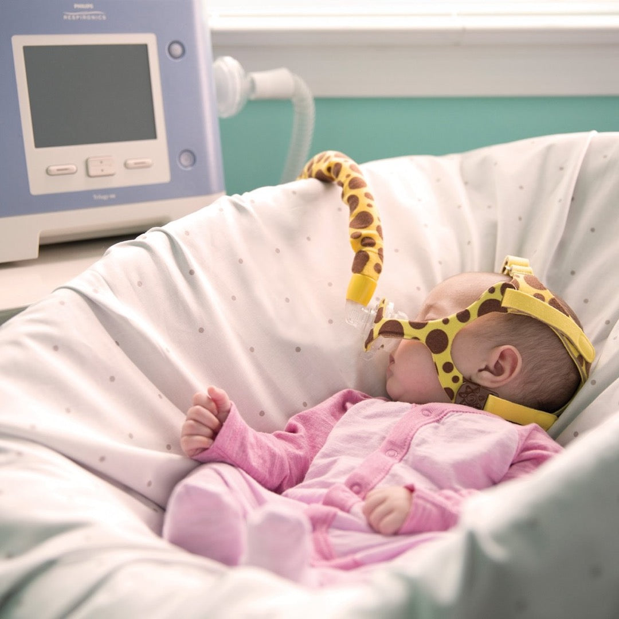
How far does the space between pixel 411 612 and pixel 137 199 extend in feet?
2.53

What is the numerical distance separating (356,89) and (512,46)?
0.29 meters

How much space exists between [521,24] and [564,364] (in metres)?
0.74

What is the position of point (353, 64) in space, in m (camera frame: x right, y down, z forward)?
(0.08, -0.45, 1.44)

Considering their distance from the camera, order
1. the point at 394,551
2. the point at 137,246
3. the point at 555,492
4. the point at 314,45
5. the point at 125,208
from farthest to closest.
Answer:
the point at 314,45 → the point at 125,208 → the point at 137,246 → the point at 394,551 → the point at 555,492

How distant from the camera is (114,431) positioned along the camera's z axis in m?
0.78

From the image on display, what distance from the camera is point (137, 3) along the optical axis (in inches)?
41.4

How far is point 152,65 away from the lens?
1068mm

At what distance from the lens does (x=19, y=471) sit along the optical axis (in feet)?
2.06

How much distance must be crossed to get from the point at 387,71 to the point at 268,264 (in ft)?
2.05

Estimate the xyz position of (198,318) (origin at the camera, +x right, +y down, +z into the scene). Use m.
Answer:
(-0.13, 0.01, 0.90)

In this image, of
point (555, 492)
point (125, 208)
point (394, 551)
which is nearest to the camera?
point (555, 492)

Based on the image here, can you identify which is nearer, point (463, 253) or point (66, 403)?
point (66, 403)

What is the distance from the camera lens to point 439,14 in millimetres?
1441

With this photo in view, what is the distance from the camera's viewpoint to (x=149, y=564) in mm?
538

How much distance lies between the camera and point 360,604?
1.42 feet

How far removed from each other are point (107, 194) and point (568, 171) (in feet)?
2.08

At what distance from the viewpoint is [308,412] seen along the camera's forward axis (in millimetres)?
963

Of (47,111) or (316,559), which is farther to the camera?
(47,111)

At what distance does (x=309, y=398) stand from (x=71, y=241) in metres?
0.44

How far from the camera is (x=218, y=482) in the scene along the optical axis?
2.51ft

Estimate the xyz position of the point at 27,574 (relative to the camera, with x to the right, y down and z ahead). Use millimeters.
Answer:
(-194, 182, 542)
